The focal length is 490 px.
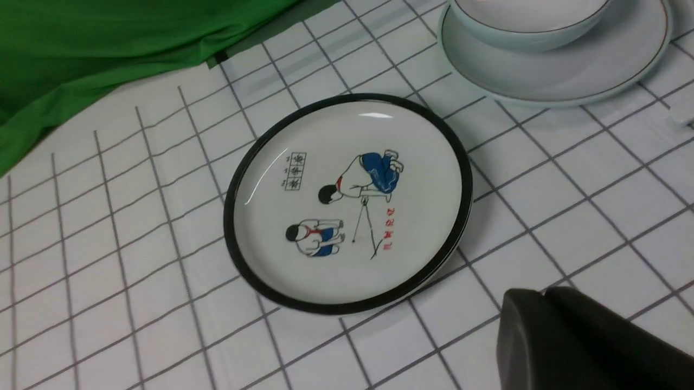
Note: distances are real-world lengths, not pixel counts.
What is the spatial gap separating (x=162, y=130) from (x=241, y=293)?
20.0 centimetres

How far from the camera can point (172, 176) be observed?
44.0 cm

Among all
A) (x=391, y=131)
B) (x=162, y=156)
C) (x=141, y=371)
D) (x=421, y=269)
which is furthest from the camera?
(x=162, y=156)

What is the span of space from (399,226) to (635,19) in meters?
0.260

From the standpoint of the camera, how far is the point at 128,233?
0.416 meters

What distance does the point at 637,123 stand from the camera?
36.5cm

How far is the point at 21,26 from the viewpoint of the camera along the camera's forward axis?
45.7 centimetres

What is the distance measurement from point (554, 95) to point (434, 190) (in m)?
0.126

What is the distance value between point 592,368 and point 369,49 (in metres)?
0.418

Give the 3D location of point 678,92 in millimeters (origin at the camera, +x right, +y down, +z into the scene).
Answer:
(249, -82, 371)

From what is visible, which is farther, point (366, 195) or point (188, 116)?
point (188, 116)

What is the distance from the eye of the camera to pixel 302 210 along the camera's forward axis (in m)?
0.383

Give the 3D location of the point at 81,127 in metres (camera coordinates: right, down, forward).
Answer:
(-0.272, -0.075, 0.500)

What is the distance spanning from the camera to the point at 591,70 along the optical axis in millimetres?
391

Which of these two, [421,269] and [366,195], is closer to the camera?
[421,269]

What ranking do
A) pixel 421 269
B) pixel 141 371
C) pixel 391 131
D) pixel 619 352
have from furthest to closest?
pixel 391 131
pixel 141 371
pixel 421 269
pixel 619 352

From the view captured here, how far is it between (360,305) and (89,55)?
0.384 m

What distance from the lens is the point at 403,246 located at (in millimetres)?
349

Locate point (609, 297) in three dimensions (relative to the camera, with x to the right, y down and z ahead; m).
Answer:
(0.163, 0.060, 0.308)

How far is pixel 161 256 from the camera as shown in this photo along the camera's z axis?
397mm

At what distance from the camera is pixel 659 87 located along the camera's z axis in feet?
1.235

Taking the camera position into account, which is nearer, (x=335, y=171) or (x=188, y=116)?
(x=335, y=171)

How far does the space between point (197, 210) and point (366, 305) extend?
180 millimetres
